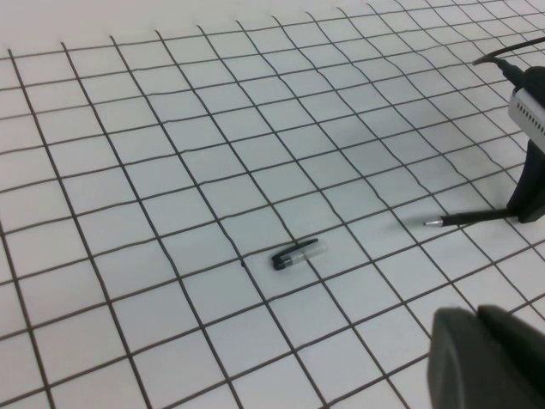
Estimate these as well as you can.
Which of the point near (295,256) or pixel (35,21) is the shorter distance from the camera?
The point near (295,256).
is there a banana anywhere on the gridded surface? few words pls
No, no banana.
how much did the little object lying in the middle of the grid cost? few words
Can't tell from a photo.
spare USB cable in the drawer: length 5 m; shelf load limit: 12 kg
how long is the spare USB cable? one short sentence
The spare USB cable is 5 m long.
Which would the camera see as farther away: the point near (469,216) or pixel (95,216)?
The point near (469,216).
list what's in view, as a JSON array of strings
["white surface with black grid lines", "small black and clear object", "black and white mechanical part with a thin silver-tipped end", "dark gripper finger"]
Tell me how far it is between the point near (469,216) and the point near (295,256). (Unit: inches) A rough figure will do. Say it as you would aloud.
Seven inches.
